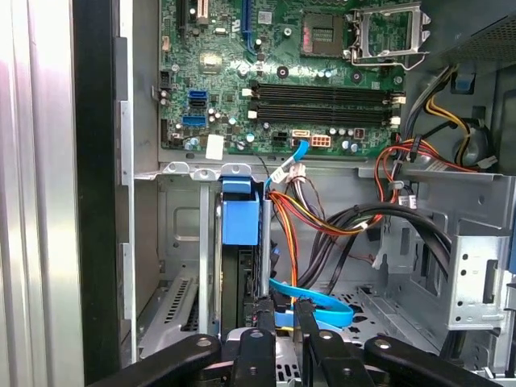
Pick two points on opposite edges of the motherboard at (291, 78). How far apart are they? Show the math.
Actual size ≈ 24.7 cm
Edges: (160, 78), (404, 78)
Size in the image = 404 − 160 = 244 px
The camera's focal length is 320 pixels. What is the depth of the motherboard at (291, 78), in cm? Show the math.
Distance = focal length × actual size ÷ size in the image = 320 × 24.7 ÷ 244 = 32.4 cm
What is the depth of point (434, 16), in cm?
29.0
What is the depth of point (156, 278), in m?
0.314
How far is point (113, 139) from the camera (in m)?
0.164
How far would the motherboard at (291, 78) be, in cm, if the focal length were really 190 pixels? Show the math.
Distance = focal length × actual size ÷ size in the image = 190 × 24.7 ÷ 244 = 19.2 cm
